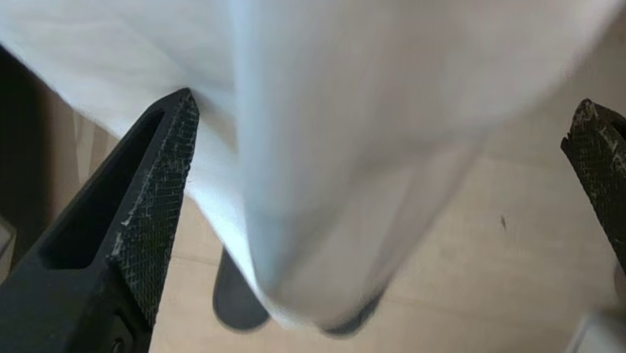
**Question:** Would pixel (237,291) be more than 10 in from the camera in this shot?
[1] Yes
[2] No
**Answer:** 1

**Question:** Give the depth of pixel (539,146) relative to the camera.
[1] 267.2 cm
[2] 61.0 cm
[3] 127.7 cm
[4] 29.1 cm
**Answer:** 2

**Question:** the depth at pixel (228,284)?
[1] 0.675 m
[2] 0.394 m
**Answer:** 1

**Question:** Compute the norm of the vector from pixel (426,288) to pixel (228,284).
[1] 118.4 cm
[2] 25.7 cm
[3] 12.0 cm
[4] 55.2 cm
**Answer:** 2

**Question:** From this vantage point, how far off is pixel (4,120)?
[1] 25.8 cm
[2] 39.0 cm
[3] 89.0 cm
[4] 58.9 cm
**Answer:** 4

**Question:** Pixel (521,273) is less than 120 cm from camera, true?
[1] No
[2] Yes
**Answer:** 2

